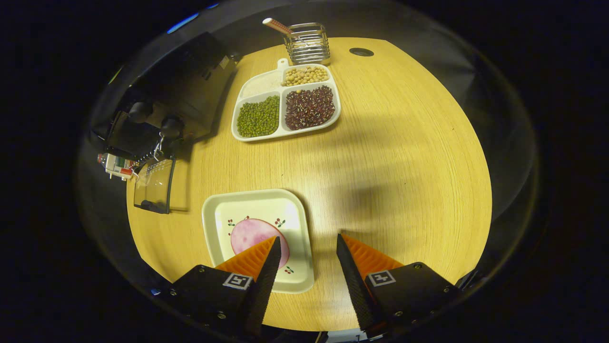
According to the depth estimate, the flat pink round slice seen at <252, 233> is 16 cm from the camera.
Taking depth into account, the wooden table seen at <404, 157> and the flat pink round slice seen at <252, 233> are 20 cm apart.
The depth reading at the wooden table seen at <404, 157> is 15 cm.
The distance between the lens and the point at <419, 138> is 15 cm.
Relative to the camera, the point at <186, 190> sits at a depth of 21 cm.
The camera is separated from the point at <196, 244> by 19 cm.
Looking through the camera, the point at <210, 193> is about 20 cm away.
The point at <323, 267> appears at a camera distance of 14 cm.
